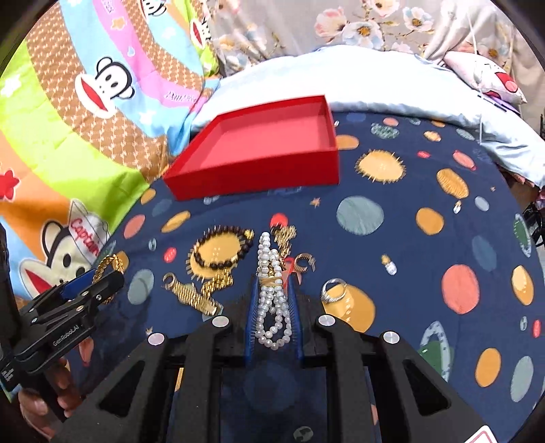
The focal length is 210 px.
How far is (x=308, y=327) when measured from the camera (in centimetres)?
7.7

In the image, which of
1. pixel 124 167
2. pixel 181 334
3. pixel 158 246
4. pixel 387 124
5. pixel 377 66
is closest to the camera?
pixel 181 334

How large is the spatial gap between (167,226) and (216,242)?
0.315 feet

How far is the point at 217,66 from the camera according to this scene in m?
0.803

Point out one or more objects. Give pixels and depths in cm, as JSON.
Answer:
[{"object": "bed", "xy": [409, 190], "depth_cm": 21.1}]

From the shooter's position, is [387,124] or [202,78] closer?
[387,124]

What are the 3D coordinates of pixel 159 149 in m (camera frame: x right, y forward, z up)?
(-0.274, 0.429, 0.194)

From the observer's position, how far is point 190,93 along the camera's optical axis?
542 millimetres

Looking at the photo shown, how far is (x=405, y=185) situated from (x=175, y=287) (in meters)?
0.292

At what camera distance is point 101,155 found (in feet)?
1.064

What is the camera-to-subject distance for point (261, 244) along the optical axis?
5.75 inches

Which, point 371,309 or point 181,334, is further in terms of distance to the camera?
point 181,334

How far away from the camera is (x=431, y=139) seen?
0.270 meters

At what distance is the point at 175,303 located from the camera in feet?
0.636

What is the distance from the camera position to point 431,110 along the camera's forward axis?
0.979ft

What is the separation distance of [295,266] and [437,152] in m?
0.295

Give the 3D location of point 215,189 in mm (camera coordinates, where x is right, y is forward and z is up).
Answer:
(-79, 275, 54)

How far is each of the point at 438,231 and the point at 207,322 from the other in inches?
8.69
